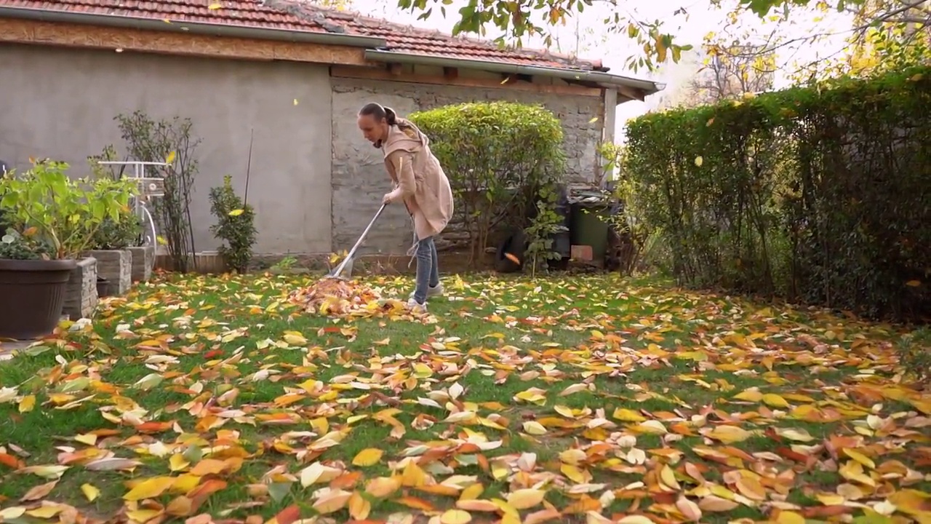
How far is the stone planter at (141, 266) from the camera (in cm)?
670.3
